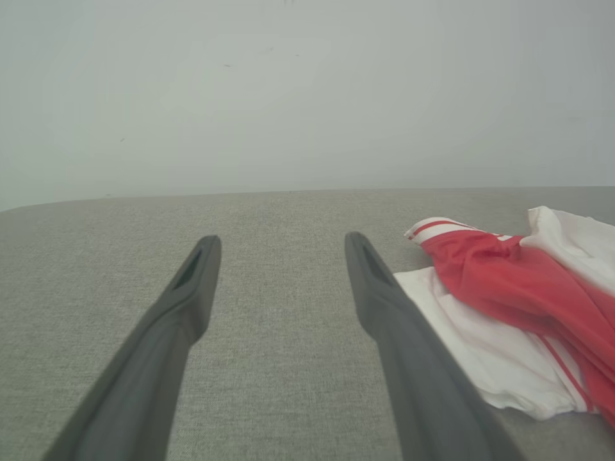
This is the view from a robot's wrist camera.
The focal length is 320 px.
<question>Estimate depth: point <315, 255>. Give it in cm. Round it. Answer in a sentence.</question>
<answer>The distance from the camera to point <315, 255> is 31 cm.</answer>
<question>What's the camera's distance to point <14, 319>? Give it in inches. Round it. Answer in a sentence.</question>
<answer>The camera sees point <14, 319> at a depth of 9 in.</answer>
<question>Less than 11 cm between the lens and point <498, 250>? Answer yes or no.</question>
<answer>No.</answer>
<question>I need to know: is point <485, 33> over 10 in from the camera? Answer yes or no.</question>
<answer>Yes.</answer>
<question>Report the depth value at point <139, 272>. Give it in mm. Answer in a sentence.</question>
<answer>Point <139, 272> appears at a camera distance of 288 mm.</answer>
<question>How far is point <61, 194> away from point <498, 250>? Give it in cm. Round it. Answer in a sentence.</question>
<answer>The estimated distance from point <498, 250> to point <61, 194> is 76 cm.</answer>
